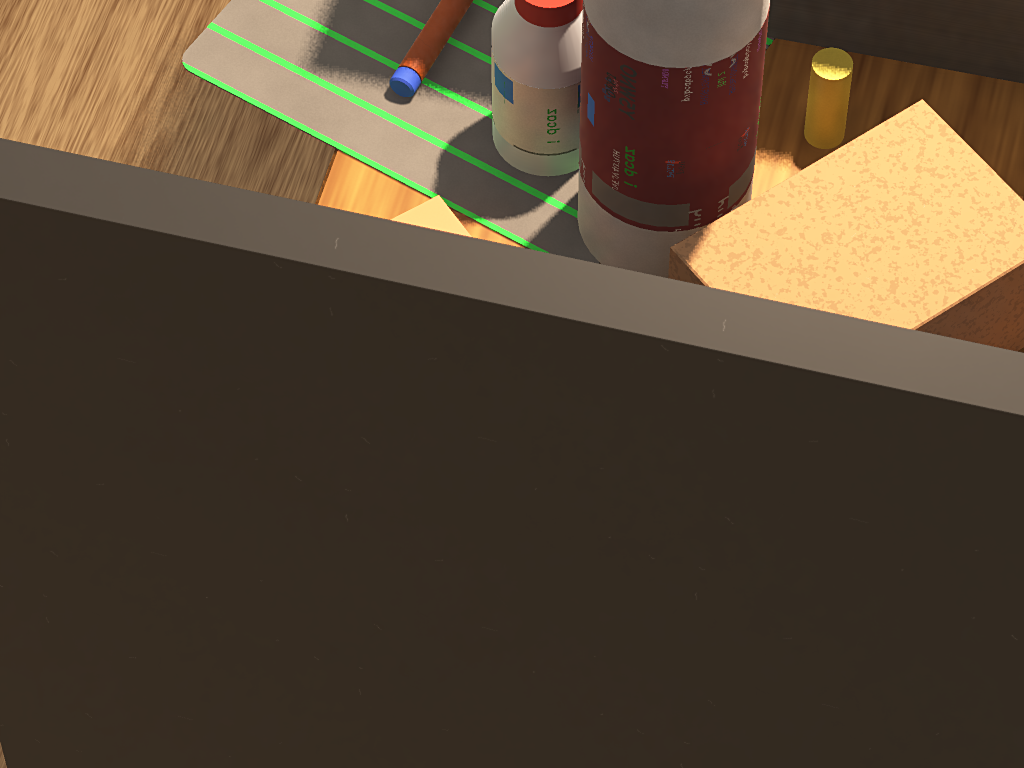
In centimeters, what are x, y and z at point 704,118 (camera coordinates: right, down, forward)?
(7.9, -10.9, 141.3)

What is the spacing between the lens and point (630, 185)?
145.4 centimetres

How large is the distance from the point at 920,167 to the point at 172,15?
4.645 ft

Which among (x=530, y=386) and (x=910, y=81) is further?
(x=910, y=81)

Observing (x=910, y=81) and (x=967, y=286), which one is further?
(x=910, y=81)

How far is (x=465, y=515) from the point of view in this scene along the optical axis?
1037mm

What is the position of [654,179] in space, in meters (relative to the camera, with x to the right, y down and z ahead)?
(0.060, -0.086, 1.445)

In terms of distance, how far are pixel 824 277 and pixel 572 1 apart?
0.162 metres

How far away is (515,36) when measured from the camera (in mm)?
1481

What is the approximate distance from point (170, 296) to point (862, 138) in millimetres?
547

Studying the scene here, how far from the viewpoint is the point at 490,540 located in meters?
1.046

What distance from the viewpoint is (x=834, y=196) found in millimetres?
1446

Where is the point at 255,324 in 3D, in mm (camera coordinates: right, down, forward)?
(-73, -17, 981)

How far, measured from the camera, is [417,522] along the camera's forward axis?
104.8 cm

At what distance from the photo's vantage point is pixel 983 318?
1.443 meters

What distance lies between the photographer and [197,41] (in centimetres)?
158.5

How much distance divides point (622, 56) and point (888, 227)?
0.139m

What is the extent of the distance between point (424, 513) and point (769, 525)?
11.0cm

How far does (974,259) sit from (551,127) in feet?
0.665

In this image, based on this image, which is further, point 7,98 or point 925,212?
point 7,98

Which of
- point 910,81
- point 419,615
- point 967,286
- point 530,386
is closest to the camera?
point 530,386

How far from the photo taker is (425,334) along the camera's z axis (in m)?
0.963

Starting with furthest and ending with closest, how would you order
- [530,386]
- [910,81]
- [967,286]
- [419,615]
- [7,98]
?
[7,98] → [910,81] → [967,286] → [419,615] → [530,386]
